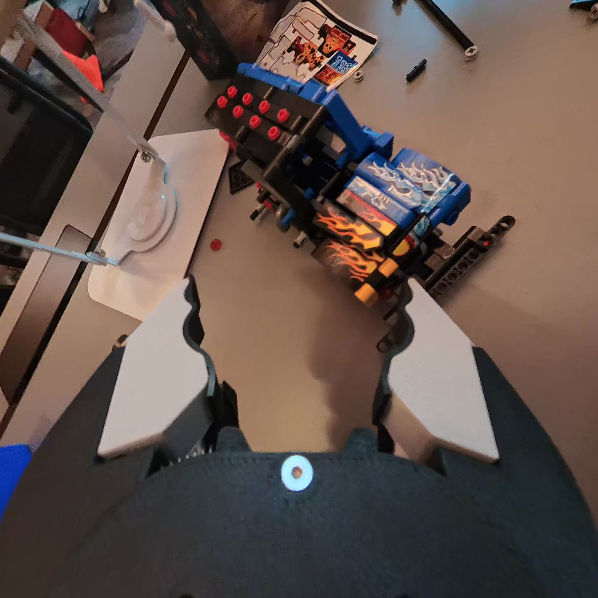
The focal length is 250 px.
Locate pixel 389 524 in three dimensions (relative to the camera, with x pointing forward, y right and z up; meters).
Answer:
(0.043, 0.015, -0.038)

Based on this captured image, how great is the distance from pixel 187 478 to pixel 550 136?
0.240 metres

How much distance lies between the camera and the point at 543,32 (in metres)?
0.165

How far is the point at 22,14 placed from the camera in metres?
0.159

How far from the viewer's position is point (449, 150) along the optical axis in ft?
0.572

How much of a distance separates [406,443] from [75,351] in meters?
0.391

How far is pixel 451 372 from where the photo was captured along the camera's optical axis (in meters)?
0.075

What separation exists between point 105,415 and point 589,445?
197mm

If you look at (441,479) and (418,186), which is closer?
(441,479)

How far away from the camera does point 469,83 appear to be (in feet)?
0.585

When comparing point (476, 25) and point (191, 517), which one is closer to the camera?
point (191, 517)

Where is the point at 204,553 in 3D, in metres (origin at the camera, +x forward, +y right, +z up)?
(0.040, -0.015, -0.040)

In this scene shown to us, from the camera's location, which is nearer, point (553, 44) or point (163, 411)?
point (163, 411)

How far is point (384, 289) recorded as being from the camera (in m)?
0.144

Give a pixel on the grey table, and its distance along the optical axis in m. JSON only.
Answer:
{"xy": [485, 129], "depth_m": 0.167}

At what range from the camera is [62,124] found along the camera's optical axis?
37.05 inches

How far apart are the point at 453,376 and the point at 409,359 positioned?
0.012 m

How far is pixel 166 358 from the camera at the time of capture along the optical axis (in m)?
0.079

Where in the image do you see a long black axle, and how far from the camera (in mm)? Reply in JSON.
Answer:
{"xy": [451, 23], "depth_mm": 188}
